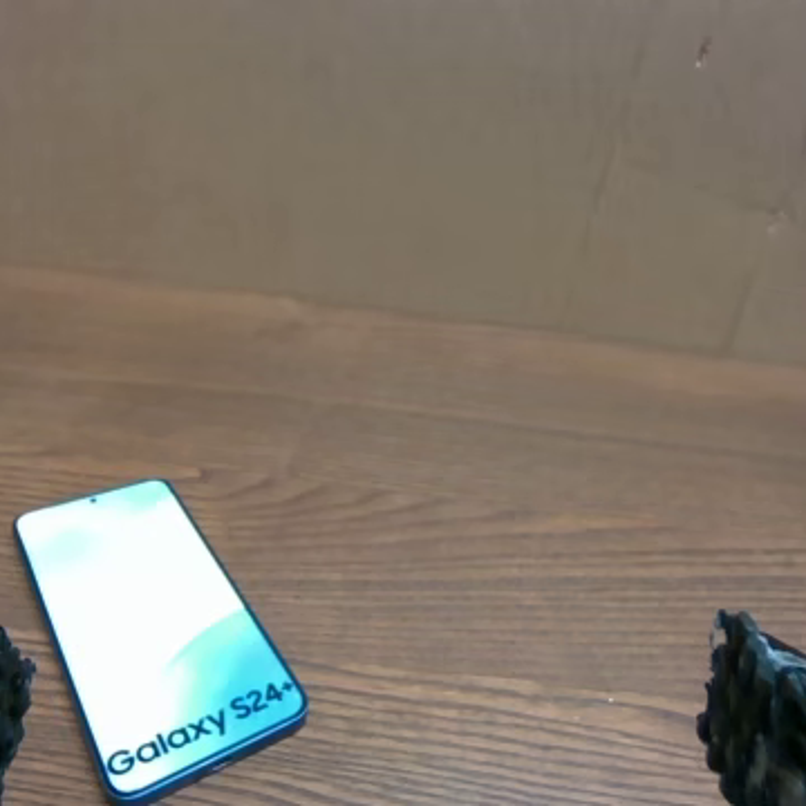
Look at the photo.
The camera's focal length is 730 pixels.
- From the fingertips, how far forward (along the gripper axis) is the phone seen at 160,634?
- 14.9 centimetres.
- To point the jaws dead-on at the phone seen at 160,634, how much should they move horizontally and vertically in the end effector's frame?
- 8.5 centimetres to the left, 13.8 centimetres down.
